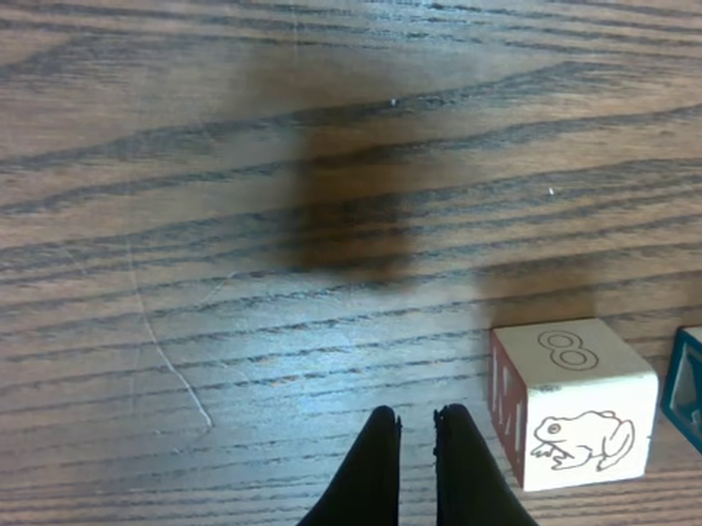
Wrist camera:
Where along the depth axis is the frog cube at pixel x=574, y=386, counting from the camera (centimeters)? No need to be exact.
10 centimeters
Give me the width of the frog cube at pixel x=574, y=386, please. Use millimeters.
40 millimeters
